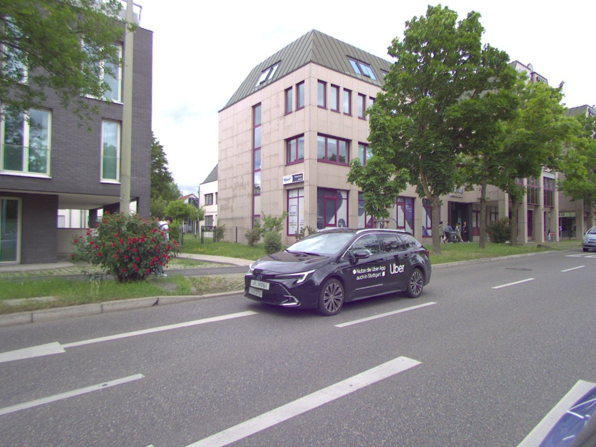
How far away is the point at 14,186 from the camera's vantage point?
13.9 m

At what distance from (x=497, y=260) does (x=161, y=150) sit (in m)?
49.7

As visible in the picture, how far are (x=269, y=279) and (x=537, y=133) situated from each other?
2074 centimetres

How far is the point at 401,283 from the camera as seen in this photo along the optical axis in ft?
26.0

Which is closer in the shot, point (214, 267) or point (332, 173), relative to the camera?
point (214, 267)

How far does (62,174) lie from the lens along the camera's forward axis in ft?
49.2

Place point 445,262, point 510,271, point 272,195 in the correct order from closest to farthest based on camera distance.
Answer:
point 510,271
point 445,262
point 272,195

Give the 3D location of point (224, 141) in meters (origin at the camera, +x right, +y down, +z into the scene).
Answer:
(-6.23, -6.67, 32.13)

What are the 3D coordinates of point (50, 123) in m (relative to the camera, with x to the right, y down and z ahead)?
(-10.05, -3.90, 14.92)

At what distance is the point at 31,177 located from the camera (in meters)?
14.3

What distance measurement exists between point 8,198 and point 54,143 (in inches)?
119

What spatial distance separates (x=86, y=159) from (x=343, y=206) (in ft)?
51.8

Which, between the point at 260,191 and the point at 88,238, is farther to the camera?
the point at 260,191

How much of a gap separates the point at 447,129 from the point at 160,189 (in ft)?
156

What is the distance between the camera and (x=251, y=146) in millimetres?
28863

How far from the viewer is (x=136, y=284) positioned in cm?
741

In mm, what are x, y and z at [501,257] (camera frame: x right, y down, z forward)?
(9207, 1483, 18202)

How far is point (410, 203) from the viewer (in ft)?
100

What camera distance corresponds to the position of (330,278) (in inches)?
251

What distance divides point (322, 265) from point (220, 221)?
77.4 ft

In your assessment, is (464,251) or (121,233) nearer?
(121,233)

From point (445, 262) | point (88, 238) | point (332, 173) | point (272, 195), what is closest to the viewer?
point (88, 238)

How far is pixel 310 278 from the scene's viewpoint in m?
6.40
